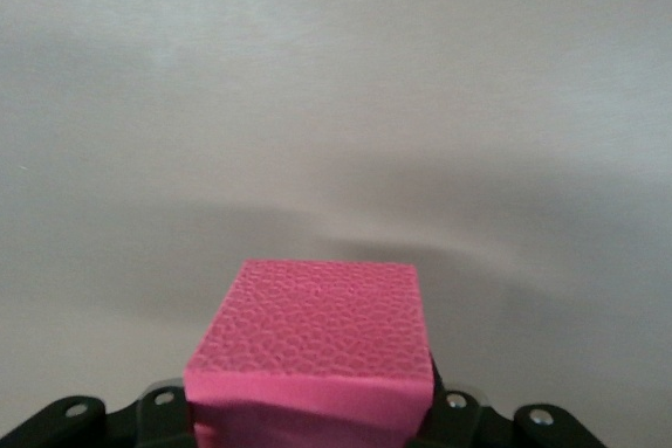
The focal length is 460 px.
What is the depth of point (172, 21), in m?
0.22
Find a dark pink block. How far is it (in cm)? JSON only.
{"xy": [308, 372], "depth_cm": 10.8}
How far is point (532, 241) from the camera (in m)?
0.23
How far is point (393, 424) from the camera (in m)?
0.11
